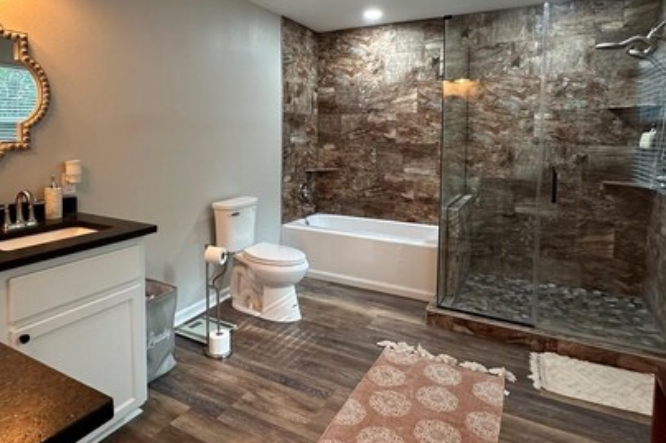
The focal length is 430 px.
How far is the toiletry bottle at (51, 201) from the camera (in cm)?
216.6
